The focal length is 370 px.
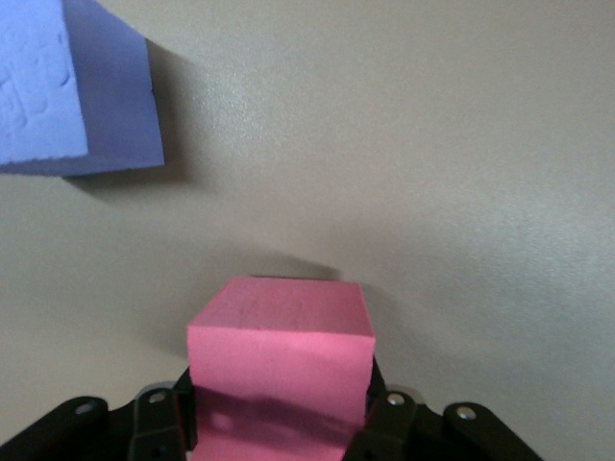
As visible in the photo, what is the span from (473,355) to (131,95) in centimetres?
20.7

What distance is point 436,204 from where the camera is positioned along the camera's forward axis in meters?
0.18

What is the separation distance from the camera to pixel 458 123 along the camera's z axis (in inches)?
6.94

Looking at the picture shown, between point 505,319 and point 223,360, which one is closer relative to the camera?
point 223,360

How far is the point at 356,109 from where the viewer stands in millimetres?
178

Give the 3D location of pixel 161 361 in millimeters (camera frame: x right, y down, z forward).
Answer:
(-82, 70, 205)

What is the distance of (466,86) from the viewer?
0.17 m

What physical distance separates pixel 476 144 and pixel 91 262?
8.13 inches

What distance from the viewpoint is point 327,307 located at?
5.46 inches

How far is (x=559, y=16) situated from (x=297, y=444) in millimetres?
209

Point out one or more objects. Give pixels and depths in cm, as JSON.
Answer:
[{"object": "red block", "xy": [279, 370], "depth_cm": 11.8}]

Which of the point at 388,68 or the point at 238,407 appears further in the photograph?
the point at 388,68

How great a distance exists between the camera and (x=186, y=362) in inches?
8.02

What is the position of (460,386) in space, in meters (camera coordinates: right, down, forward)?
(0.079, 0.080, 0.196)

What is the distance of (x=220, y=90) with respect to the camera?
18.1cm

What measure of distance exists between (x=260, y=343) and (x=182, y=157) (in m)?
0.11

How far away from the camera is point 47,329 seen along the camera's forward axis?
20.6 cm
